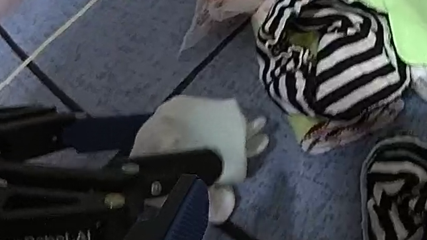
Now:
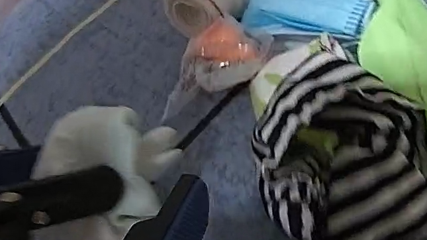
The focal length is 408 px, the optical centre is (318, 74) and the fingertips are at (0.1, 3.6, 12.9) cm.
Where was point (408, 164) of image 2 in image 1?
[376, 49]
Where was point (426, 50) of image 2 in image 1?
out of view
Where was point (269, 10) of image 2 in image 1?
out of view
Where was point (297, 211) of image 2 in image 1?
[292, 79]
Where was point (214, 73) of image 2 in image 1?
[224, 6]
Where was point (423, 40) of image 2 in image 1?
out of view
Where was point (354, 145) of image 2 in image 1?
[333, 32]
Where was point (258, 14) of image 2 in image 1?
out of view
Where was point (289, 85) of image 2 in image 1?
out of view
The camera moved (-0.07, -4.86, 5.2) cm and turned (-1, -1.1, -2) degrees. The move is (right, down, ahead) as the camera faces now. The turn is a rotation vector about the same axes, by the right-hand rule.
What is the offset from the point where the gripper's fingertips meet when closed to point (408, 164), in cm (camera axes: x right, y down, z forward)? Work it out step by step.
In image 1: (376, 49)
Lens distortion: small
Without the rotation = (376, 49) rotated by (1, 1.1, 2) degrees = (385, 44)
Shift in y = 44 − 164 = -120 px
Pixels from centre = 44 − 74 = -30 px
Depth = (focal length × move down − pixels from centre × move ahead) ÷ shift = (408 × (-4.86) − (-30) × 5.2) ÷ (-120) = (-1982.88 − (-156)) ÷ (-120) = -1826.88 ÷ (-120) = 15.2 cm
Right of the camera ≈ 3.5 cm
Down from the camera ≈ 3.5 cm
Offset = (right, down, depth) − fingertips = (3.5, 3.5, 15.2) − (0.1, 3.6, 12.9) = (3.4, -0.1, 2.3) cm
If I closed now, would that point be between the fingertips? no
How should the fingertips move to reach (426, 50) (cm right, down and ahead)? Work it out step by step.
In image 1: out of view, so can't triangulate
Estimated depth ≈ 18.3 cm
Right of the camera = (x − centre x) × depth ÷ focal length = (426 − 318) × 18.3 ÷ 408 = 4.8 cm
Down from the camera = (y − centre y) × depth ÷ focal length = (50 − 74) × 18.3 ÷ 408 = -1.1 cm
Offset = (right, down, depth) − fingertips = (4.8, -1.1, 18.3) − (0.1, 3.6, 12.9) = (4.7, -4.7, 5.4) cm
If I closed now, would that point be between the fingertips? no
